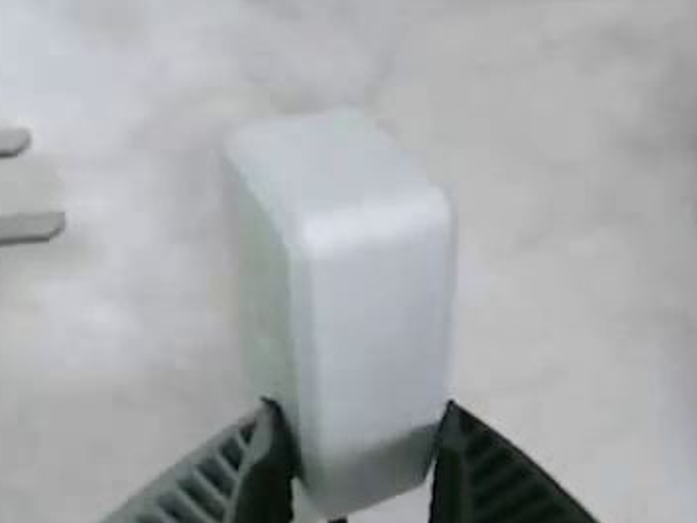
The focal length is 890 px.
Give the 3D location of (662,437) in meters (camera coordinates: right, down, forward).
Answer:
(0.050, 0.028, 0.141)

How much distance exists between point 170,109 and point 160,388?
0.143 feet

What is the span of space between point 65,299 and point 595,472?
0.087 m

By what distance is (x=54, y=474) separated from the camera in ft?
0.461

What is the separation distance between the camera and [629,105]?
0.373ft

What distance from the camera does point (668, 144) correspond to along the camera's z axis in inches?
4.59

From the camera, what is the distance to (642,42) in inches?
4.33

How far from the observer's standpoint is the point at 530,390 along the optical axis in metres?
0.135

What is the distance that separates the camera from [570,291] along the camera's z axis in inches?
5.00

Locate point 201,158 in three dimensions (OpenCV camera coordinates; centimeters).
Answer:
(-1.9, -1.3, 11.6)

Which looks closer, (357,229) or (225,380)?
(357,229)

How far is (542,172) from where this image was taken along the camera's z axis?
118 mm

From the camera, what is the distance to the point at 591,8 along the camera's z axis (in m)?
0.108

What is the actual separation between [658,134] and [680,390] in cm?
4.3

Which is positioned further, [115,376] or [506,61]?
[115,376]

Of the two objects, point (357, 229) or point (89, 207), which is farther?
point (89, 207)
